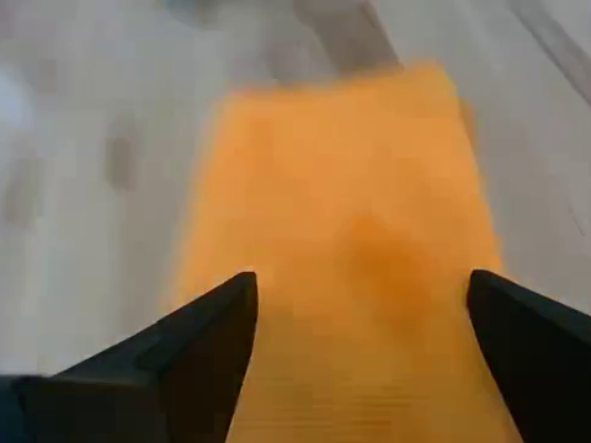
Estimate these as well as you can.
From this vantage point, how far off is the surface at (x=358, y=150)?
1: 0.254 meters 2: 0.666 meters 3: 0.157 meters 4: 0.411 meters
3
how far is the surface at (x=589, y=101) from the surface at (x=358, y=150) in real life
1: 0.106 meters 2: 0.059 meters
1
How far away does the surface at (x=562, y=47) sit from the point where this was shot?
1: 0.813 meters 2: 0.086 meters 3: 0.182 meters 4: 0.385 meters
3
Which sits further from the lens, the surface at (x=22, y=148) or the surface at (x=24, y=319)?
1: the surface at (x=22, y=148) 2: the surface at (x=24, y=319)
1
